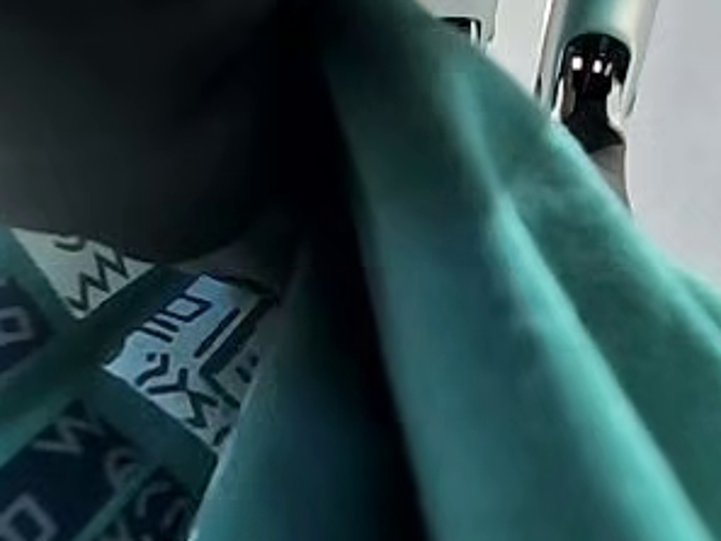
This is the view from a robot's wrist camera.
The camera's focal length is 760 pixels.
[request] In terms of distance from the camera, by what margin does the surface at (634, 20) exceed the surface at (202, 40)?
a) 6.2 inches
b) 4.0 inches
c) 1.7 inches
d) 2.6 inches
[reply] c
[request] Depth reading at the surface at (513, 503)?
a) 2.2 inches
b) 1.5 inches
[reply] a
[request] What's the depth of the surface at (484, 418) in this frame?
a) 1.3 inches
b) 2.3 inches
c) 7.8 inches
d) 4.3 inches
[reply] b
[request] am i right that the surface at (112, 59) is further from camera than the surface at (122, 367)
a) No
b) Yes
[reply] a
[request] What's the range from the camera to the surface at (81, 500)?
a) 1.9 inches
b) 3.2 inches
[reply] b
